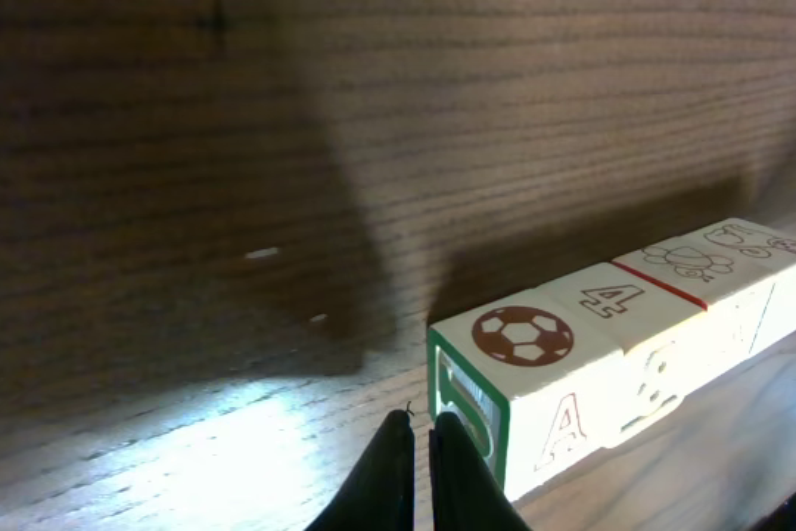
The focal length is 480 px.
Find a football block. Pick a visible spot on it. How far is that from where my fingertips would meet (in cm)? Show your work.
Where the fingertips would meet: at (418, 435), depth ~ 9.5 cm
Football block: at (568, 363), depth ~ 9.5 cm
Forward = object depth - fingertip depth = 9.5 - 9.5 = 0.0 cm
Right of the fingertips ~ 3.0 cm
Down from the fingertips ~ -1.4 cm
Total distance = sqrt(forward**2 + right**2 + down**2) = sqrt(0.0**2 + 3.0**2 + (-1.4)**2) = 3.3 cm
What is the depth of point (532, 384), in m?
0.090
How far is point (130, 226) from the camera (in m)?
0.070
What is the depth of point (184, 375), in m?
0.083
